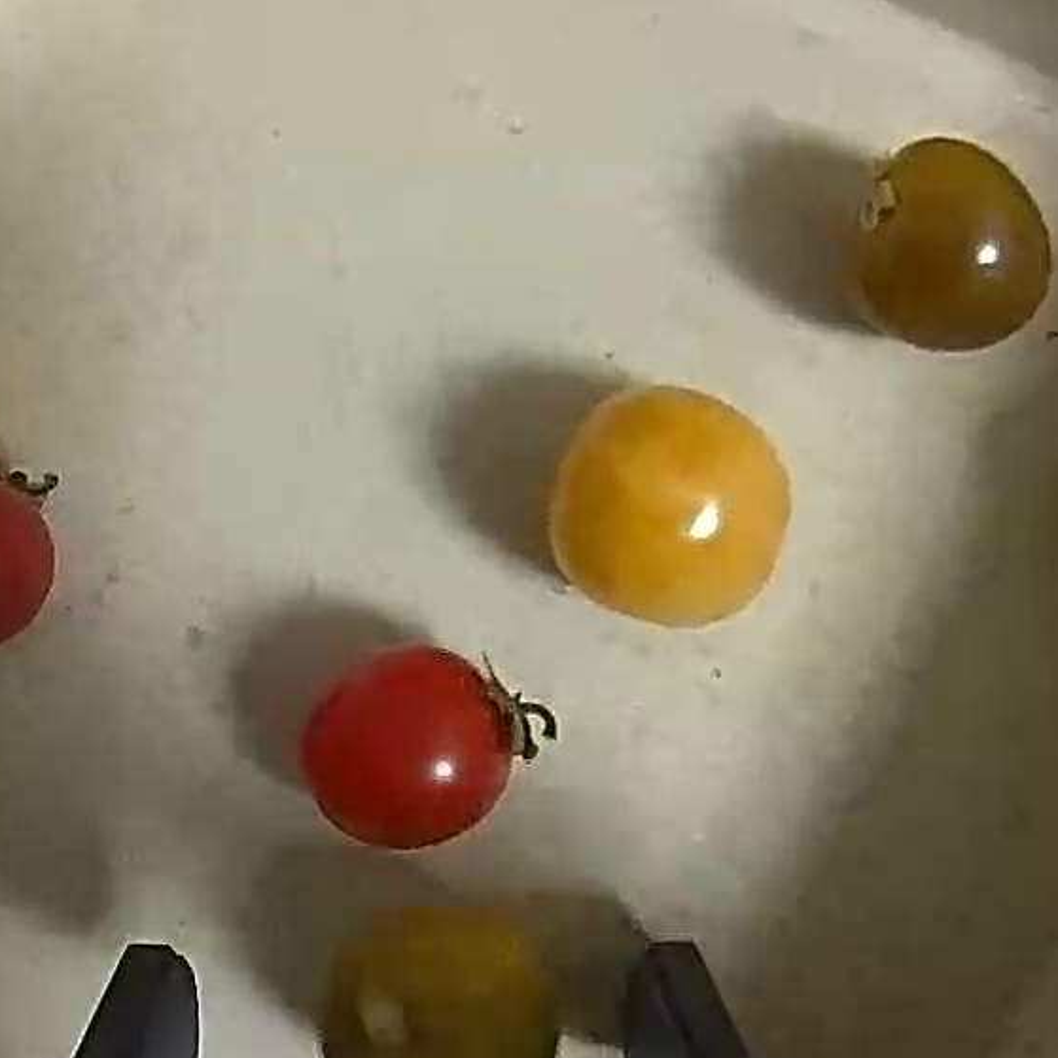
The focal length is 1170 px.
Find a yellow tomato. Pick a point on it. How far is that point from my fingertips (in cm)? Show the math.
Where the fingertips would meet: at (415, 1005), depth: about 12.9 cm
Yellow tomato: at (670, 508), depth: about 10.6 cm
Ahead = object depth - fingertip depth = 10.6 - 12.9 = -2.3 cm
Right of the fingertips: about 2.4 cm
Down from the fingertips: about -5.3 cm
Straight-line distance = sqrt(ahead^2 + right^2 + down^2) = sqrt((-2.3)^2 + 2.4^2 + (-5.3)^2) = 6.3 cm
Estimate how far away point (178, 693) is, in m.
0.145
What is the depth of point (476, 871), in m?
0.134
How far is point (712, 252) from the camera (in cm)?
12.5
